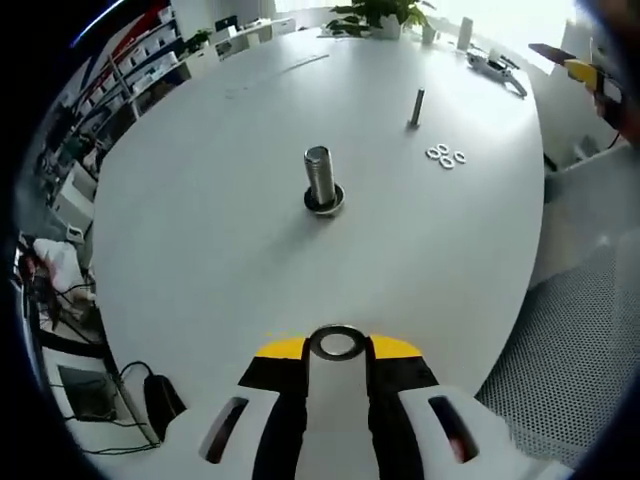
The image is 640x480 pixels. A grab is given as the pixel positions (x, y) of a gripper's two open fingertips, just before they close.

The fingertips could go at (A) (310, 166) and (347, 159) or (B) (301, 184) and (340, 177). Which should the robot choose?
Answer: B

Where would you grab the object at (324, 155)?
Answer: [[296, 186], [346, 177]]

